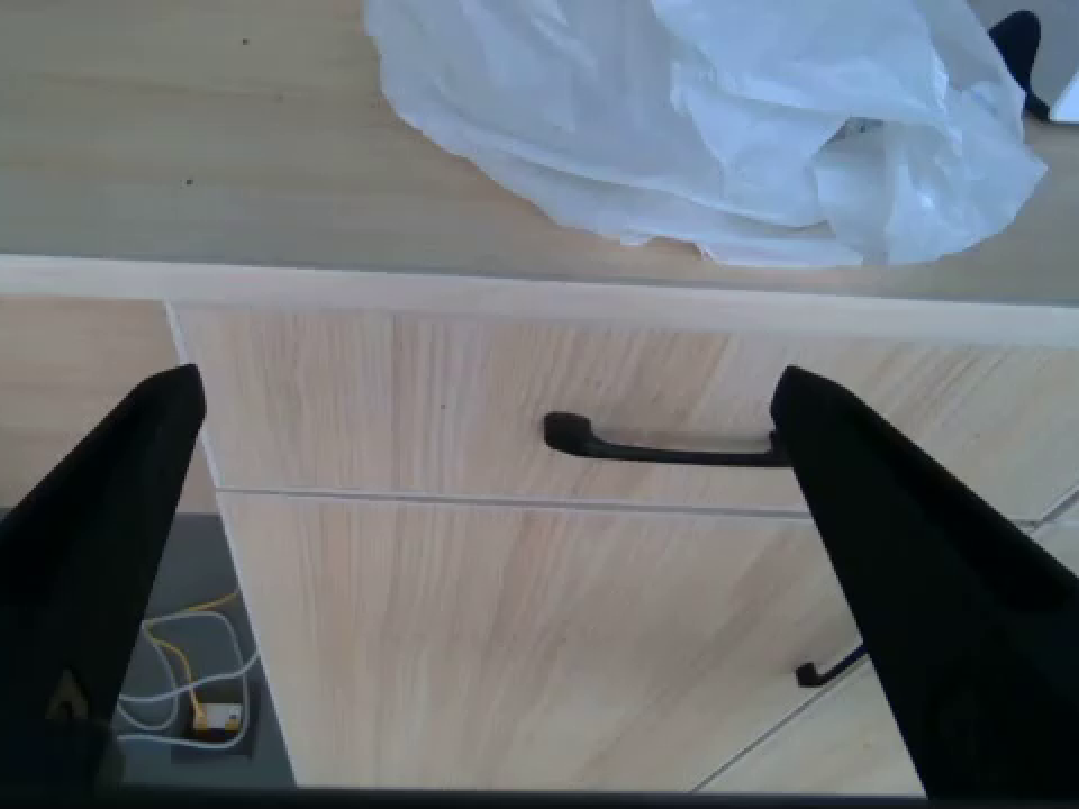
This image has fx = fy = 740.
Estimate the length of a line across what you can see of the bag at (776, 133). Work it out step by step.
Real span: about 24.8 cm
Edges: (421, 133), (1023, 133)
Span in the image = 1023 - 421 = 602 px
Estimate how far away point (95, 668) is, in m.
0.09
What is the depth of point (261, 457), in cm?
38.0
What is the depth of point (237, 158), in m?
0.33
